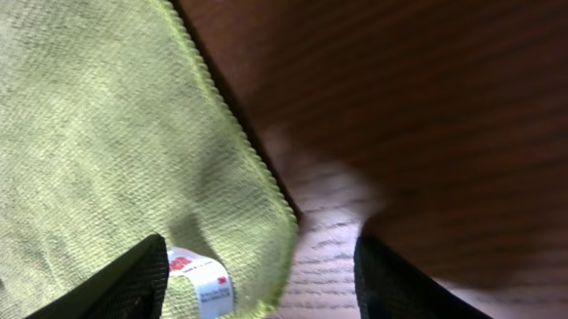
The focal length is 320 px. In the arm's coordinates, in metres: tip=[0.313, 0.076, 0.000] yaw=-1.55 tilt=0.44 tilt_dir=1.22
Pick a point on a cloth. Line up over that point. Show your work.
Cloth: pixel (102, 158)
Going straight down, the gripper lands at: (271, 238)
Gap right in the image ≈ -0.075 m
Gap up in the image ≈ 0.018 m
Image right, in the arm's axes = (cos(yaw), sin(yaw)) = (cos(-1.55), sin(-1.55)) = (0.021, -1.000)
Image up, in the arm's axes = (-sin(yaw), cos(yaw)) = (1.000, 0.021)
Move = gap right × image right + gap up × image up = -0.075 × (0.021, -1.000) + 0.018 × (1.000, 0.021) = (0.016, 0.075) m
Goal = tip + move = (0.313, 0.076) + (0.016, 0.075) = (0.329, 0.151) m
Length of the move = √(0.016² + 0.075²) = 0.077 m
Lined up before the move (within 0.02 m)? 0.077 ≥ 0.02, so no
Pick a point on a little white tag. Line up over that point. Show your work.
Little white tag: pixel (192, 265)
Going straight down, the gripper lands at: (271, 238)
Gap right in the image ≈ -0.032 m
Gap up in the image ≈ -0.019 m
Image right, in the arm's axes = (cos(yaw), sin(yaw)) = (cos(-1.55), sin(-1.55)) = (0.021, -1.000)
Image up, in the arm's axes = (-sin(yaw), cos(yaw)) = (1.000, 0.021)
Move = gap right × image right + gap up × image up = -0.032 × (0.021, -1.000) + (-0.019) × (1.000, 0.021) = (-0.020, 0.032) m
Goal = tip + move = (0.313, 0.076) + (-0.020, 0.032) = (0.293, 0.108) m
Length of the move = √((-0.020)² + 0.032²) = 0.038 m
Lined up before the move (within 0.02 m)? 0.038 ≥ 0.02, so no
